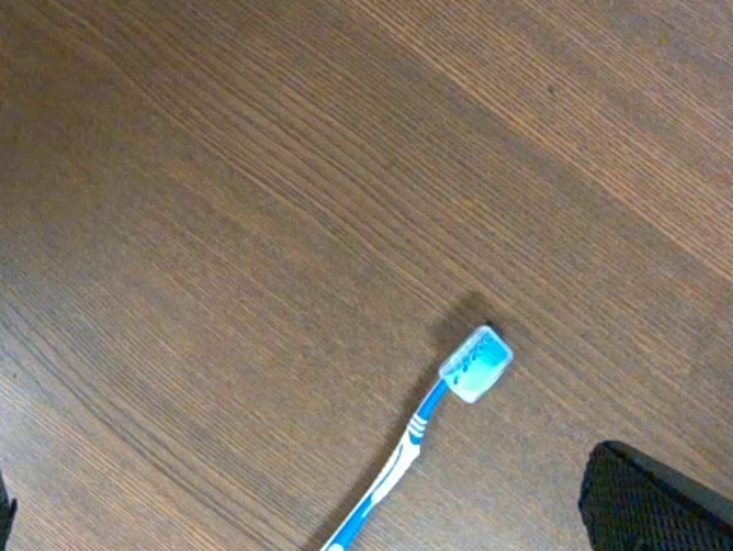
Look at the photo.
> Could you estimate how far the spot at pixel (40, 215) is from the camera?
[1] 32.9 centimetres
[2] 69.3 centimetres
[1] 32.9 centimetres
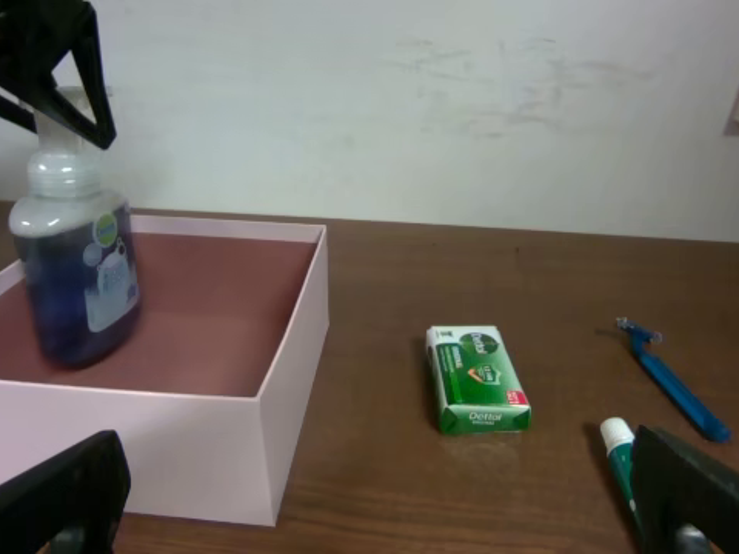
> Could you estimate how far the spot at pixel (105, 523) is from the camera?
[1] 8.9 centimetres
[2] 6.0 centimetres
[1] 8.9 centimetres
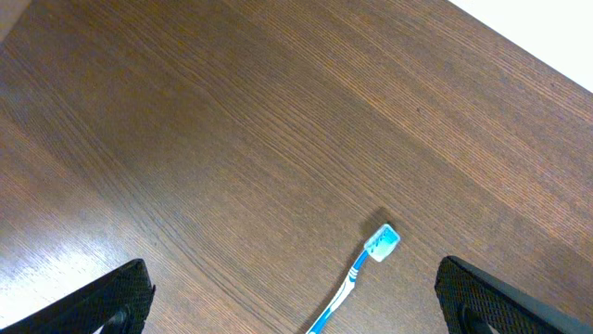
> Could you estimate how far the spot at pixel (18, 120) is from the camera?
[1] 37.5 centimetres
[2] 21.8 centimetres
[1] 37.5 centimetres
